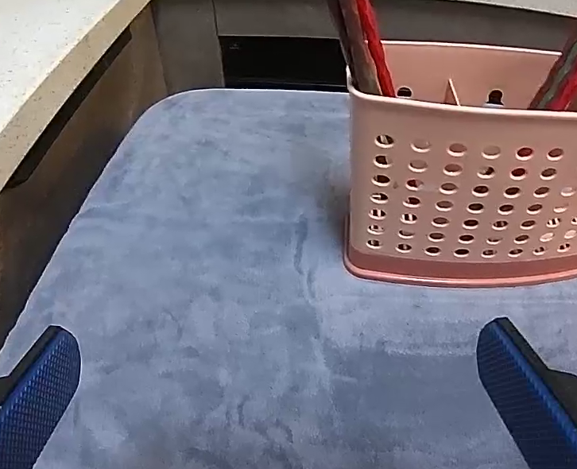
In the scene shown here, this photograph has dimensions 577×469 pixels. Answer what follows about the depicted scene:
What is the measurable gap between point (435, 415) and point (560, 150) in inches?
6.39

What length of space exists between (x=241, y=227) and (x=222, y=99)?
0.574 feet

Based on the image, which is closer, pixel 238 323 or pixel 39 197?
pixel 238 323

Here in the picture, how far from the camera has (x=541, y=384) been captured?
86 mm

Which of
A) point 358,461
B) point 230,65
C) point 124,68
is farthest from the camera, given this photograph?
point 230,65

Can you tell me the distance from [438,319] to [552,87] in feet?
0.526

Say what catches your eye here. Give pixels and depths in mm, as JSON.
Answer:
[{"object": "pink perforated holder", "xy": [492, 175], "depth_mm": 245}, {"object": "grey-blue cloth", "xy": [194, 302], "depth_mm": 322}]

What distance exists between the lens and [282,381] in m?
0.283

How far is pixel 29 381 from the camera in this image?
89 mm

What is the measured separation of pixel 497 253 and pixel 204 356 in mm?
196

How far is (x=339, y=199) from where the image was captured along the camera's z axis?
37.8 centimetres

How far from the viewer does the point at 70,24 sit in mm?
474

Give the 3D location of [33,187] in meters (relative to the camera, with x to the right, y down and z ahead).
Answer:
(-0.240, -0.039, 0.416)

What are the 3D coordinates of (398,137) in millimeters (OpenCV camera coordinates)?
(56, -48, 238)

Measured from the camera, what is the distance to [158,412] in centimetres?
27.1

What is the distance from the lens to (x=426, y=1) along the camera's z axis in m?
0.591

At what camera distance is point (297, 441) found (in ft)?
0.846

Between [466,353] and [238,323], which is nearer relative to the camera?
[466,353]
